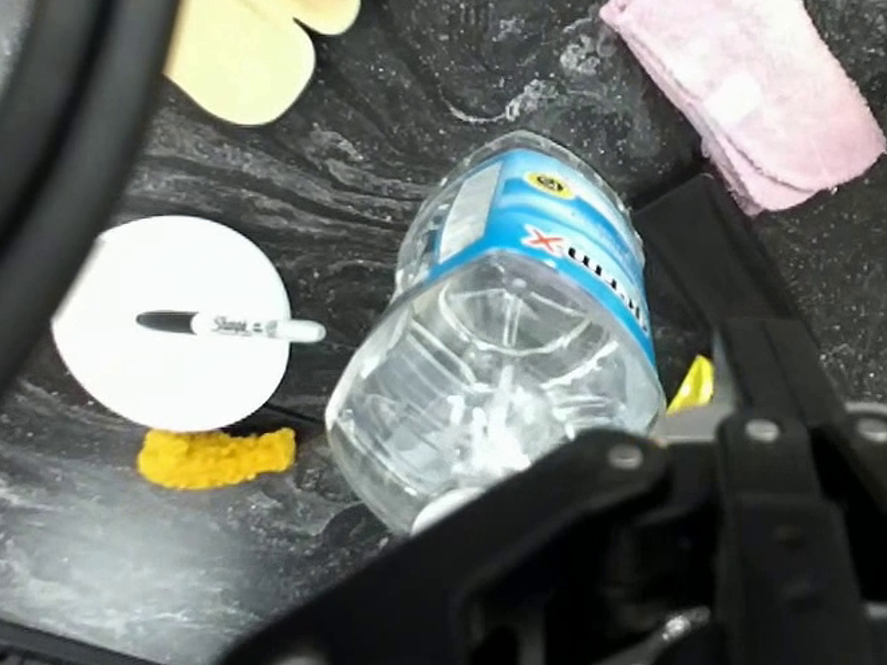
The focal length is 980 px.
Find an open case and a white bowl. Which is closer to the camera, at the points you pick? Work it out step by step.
Open case: pixel (249, 28), depth ≈ 47.3 cm
White bowl: pixel (169, 386), depth ≈ 52.3 cm
Compare the depths: 47.3 < 52.3
Answer: open case
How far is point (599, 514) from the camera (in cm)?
11.0
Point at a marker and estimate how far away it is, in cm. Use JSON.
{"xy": [229, 323], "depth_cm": 49.8}
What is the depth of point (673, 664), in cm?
9.0
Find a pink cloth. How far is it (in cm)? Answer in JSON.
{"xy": [745, 65], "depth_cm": 47.4}
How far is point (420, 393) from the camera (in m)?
0.327
